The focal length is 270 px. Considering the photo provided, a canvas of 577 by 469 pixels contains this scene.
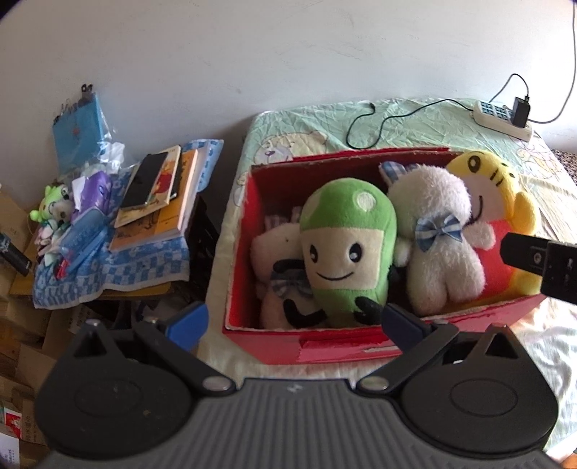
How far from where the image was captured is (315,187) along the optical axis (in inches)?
12.22

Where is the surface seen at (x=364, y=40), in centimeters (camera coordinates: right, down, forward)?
(15.5, -45.8, 47.7)

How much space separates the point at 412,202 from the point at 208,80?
599 millimetres

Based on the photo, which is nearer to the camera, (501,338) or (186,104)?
(501,338)

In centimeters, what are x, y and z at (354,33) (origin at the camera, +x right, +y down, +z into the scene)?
(12.9, -46.6, 46.4)

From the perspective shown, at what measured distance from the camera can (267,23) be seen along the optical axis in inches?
17.54

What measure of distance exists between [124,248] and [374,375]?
20.50 inches

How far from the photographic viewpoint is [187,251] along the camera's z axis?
42.6cm

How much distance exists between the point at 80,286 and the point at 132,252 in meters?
0.162

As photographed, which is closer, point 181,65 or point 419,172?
point 419,172

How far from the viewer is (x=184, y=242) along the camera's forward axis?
431mm

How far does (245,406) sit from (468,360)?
6.3 centimetres

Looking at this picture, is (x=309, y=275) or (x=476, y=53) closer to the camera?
(x=309, y=275)

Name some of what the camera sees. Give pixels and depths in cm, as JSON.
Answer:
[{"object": "green plush", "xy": [343, 253], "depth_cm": 18.4}, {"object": "pale plush", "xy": [271, 249], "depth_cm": 24.1}]

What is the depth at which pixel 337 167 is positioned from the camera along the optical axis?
0.287 meters

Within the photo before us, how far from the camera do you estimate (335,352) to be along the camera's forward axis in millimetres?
223

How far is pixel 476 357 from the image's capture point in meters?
0.062

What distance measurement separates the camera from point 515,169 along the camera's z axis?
0.399 meters
